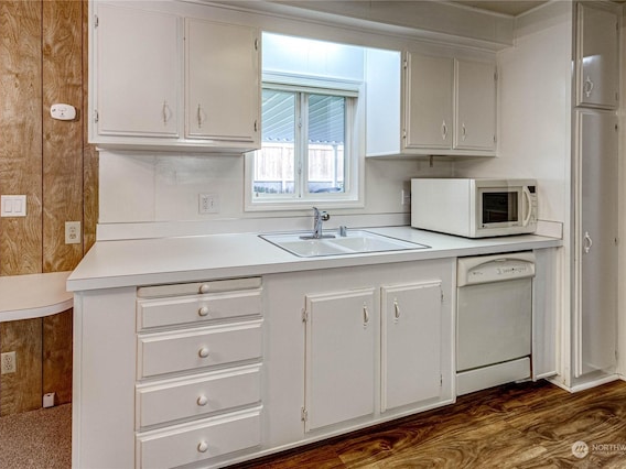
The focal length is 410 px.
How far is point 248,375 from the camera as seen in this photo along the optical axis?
170 centimetres

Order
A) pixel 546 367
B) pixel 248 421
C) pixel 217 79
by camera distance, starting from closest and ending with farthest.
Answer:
pixel 248 421 → pixel 217 79 → pixel 546 367

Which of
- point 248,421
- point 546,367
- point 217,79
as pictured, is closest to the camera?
point 248,421

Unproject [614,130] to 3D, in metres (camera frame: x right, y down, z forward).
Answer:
(1.82, -0.63, 2.54)

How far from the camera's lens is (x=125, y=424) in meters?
1.52

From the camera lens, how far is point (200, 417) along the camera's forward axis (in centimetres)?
164

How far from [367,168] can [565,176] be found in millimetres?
1179

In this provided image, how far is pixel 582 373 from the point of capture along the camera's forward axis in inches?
98.1

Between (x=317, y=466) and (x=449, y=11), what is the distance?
2.60 meters

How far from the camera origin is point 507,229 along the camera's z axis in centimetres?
246

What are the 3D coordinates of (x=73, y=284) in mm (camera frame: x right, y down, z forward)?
(-823, 172, 1387)

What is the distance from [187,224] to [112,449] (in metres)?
1.21

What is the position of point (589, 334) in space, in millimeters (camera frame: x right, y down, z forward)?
(1646, 596, 2506)

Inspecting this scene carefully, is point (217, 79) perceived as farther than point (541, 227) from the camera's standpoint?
No

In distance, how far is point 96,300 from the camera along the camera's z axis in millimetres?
1455

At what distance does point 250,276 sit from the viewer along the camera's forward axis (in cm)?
169

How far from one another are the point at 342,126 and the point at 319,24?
74 cm

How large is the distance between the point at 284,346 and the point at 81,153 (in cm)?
148

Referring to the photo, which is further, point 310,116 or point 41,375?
point 310,116

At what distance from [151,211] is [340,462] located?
1.59m

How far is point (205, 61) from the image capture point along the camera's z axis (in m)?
2.01

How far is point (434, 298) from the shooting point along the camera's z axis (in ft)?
6.91

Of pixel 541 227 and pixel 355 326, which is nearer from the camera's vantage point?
pixel 355 326
